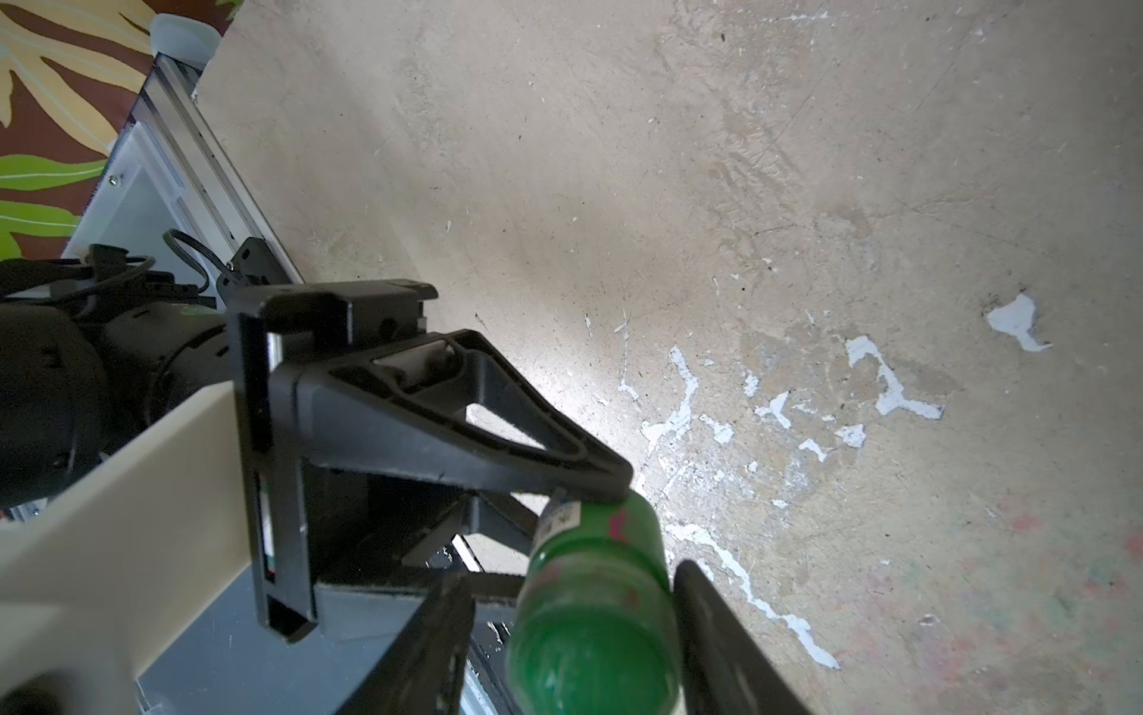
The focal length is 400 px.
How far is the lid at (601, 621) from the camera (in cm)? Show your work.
Physical size ≈ 3.1 cm
Endpoints: (515, 621), (675, 621)
Size in pixels = 675 - 515 = 160 px
Depth = focal length * physical size / size in pixels = 400 * 3.1 / 160 = 7.8 cm
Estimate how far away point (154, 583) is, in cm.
8.5
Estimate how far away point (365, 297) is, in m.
0.118
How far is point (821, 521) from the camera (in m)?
0.254
